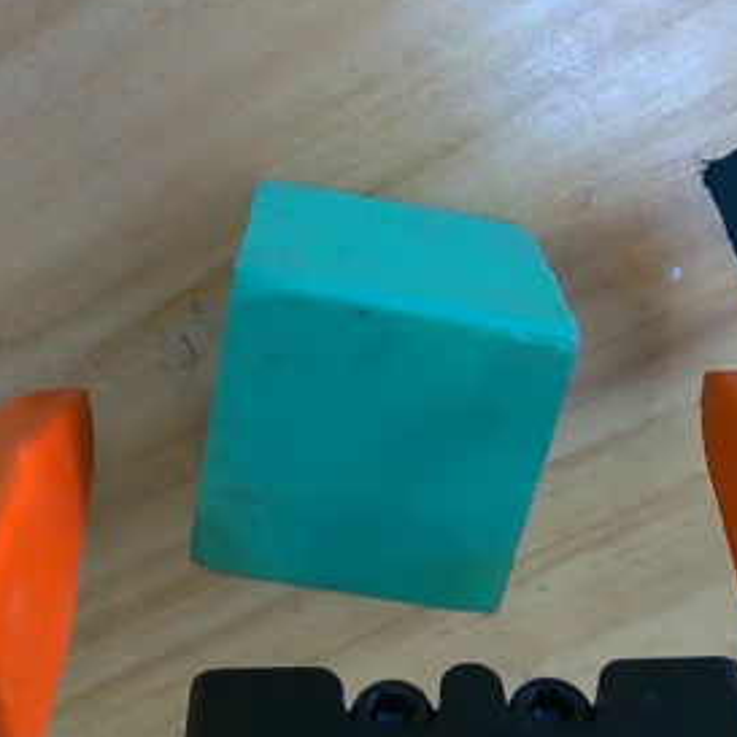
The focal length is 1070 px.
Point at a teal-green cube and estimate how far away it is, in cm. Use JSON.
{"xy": [400, 338], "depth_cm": 11.9}
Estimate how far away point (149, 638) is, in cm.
18.8
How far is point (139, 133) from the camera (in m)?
0.151
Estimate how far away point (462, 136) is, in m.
0.150
